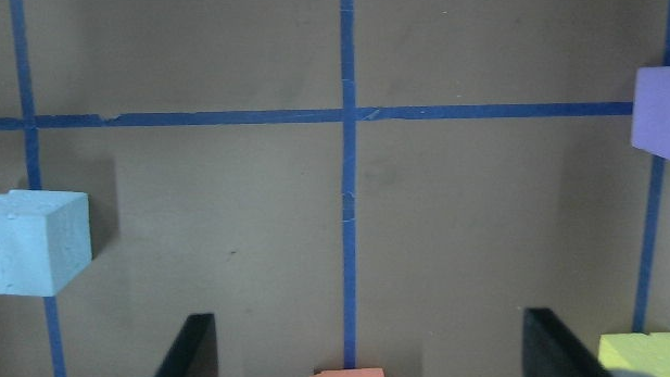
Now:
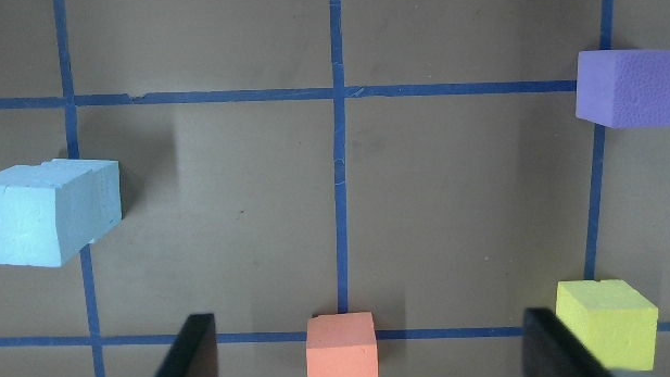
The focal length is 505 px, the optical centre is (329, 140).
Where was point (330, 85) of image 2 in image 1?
[339, 105]
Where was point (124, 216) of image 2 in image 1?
[94, 257]
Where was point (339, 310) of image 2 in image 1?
[345, 365]
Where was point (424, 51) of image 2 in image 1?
[452, 67]
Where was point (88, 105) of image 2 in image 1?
[52, 128]
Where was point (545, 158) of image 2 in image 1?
[592, 193]
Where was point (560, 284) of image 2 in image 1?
[604, 337]
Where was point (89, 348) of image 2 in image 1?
out of view
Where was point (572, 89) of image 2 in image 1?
[628, 113]
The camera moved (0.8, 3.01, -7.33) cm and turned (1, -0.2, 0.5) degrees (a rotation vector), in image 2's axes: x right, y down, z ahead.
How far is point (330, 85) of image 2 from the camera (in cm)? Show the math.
Match in image 1: (339, 105)
Lens distortion: small
Corrected for the turn = (339, 105) rotated by (-1, 0.2, -0.5) degrees = (340, 114)
Shift in y = 114 - 85 = 29 px
Pixels from centre = 114 - 140 = -26 px
Depth = (focal length × move down - pixels from centre × move ahead) / shift = (505 × 3.01 - (-26) × (-7.33)) / 29 = (1520.05 - 190.58) / 29 = 1329.47 / 29 = 45.8 cm
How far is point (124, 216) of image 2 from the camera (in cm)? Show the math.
Match in image 1: (94, 257)
Lens distortion: small
Corrected for the turn = (94, 257) rotated by (-1, 0.2, -0.5) degrees = (96, 268)
Shift in y = 268 - 216 = 52 px
Pixels from centre = 268 - 140 = 128 px
Depth = (focal length × move down - pixels from centre × move ahead) / shift = (505 × 3.01 - 128 × (-7.33)) / 52 = (1520.05 - (-938.24)) / 52 = 2458.29 / 52 = 47.3 cm
